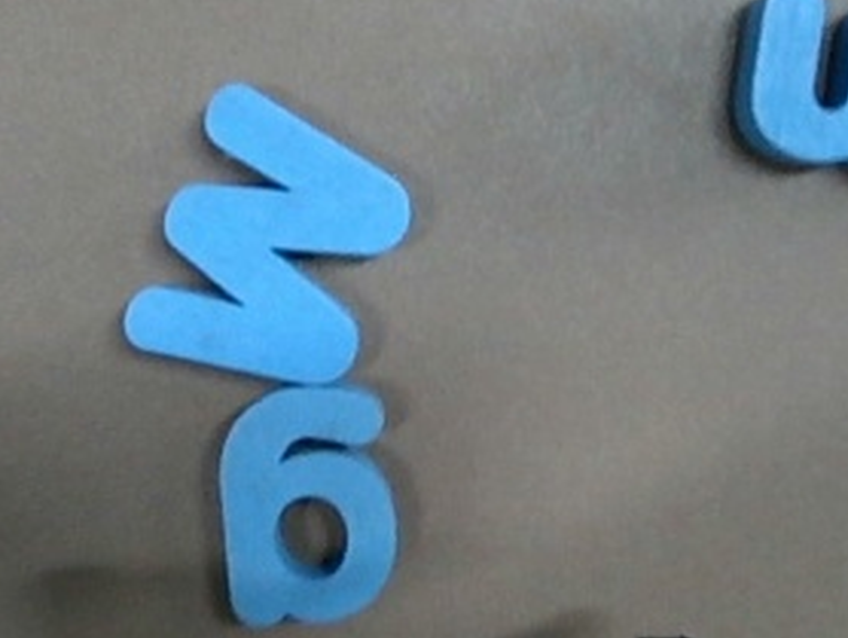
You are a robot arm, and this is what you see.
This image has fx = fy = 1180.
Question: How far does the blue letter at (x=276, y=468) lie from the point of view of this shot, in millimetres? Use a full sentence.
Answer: The blue letter at (x=276, y=468) sits 164 millimetres from the camera.

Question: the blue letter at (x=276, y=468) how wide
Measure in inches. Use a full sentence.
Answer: For the blue letter at (x=276, y=468), the width is 0.9 inches.

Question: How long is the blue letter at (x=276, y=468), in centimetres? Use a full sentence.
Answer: Judging from the image, the blue letter at (x=276, y=468) is about 3.3 centimetres long.

